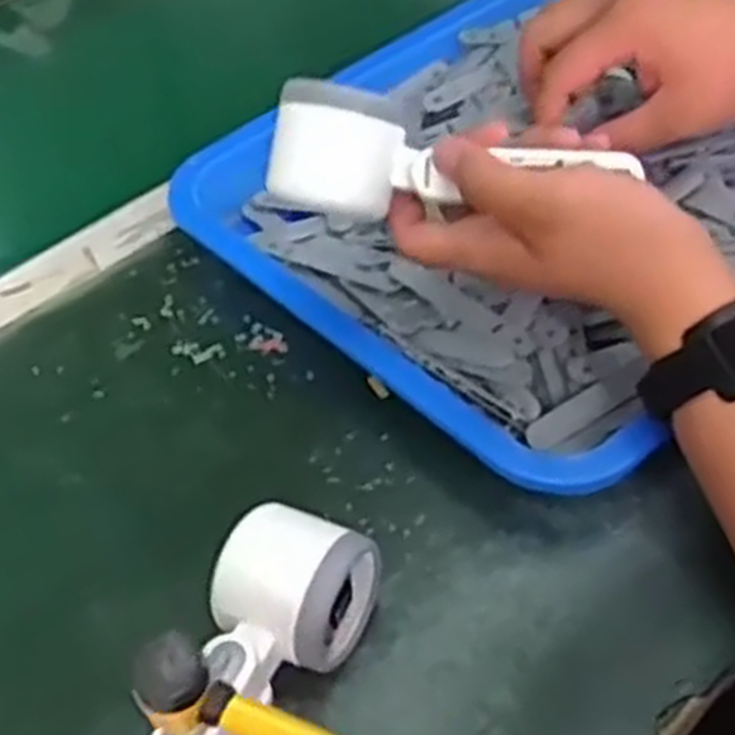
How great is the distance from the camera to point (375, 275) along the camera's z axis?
599 millimetres

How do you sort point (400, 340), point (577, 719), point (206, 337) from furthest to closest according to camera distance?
point (206, 337)
point (400, 340)
point (577, 719)

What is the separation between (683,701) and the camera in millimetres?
449

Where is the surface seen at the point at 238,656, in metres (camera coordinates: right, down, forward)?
(-0.050, 0.113, 0.429)

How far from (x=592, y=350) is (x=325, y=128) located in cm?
17.4

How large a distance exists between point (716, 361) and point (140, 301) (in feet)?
1.088

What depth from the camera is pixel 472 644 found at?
47.4 centimetres

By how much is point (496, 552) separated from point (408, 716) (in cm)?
9.2

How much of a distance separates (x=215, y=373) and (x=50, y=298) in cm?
11.9

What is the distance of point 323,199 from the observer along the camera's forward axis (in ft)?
1.656

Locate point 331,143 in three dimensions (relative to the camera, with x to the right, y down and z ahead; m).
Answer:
(-0.016, -0.100, 0.500)

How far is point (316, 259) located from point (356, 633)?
0.755 ft

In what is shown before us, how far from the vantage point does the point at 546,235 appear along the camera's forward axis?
1.496 ft

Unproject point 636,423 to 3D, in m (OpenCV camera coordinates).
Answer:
(0.123, 0.026, 0.500)

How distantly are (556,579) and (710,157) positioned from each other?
0.911 feet

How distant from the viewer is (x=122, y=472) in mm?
554

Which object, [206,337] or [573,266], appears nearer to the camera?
[573,266]

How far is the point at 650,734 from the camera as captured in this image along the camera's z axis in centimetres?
44.0

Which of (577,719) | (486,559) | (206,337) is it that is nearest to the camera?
(577,719)

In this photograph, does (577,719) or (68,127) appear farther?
(68,127)

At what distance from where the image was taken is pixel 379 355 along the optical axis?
0.542m

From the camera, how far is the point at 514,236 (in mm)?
469

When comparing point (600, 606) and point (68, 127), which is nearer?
point (600, 606)
